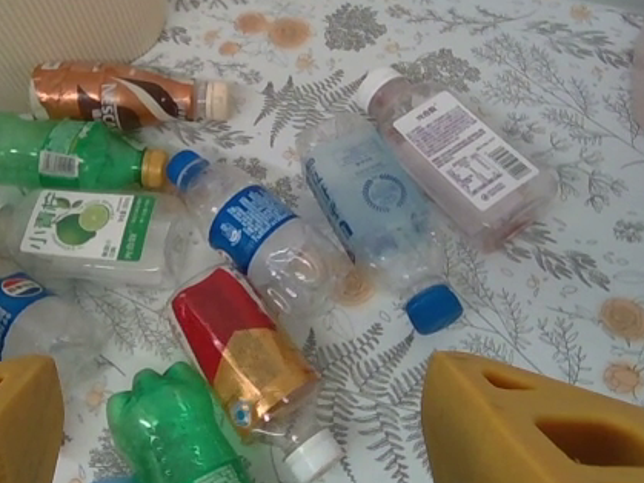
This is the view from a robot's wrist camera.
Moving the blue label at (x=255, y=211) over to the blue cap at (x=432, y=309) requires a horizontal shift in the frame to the right.
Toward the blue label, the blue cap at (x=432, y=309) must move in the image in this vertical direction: up.
